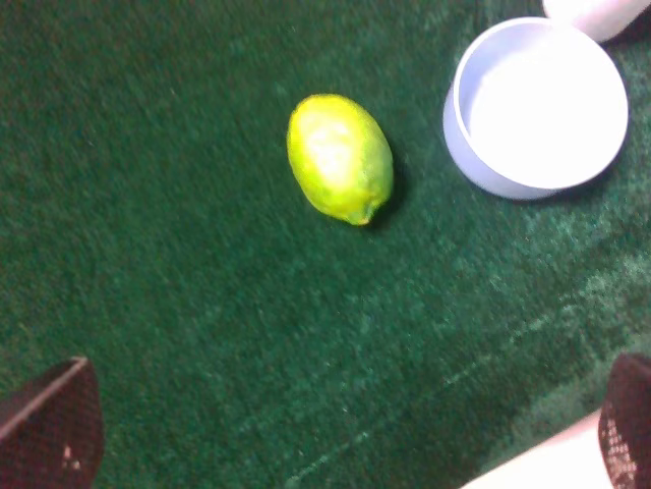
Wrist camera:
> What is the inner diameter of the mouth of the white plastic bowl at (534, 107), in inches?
4.3
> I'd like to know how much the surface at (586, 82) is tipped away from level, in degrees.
65
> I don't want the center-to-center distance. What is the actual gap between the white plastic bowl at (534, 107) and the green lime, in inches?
1.9
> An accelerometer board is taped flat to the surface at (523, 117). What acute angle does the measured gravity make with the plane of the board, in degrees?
89
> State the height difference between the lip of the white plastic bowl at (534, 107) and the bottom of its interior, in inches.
1.6
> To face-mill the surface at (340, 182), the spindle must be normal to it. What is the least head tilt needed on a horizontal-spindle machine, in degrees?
62
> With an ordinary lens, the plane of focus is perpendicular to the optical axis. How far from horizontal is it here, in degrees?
11
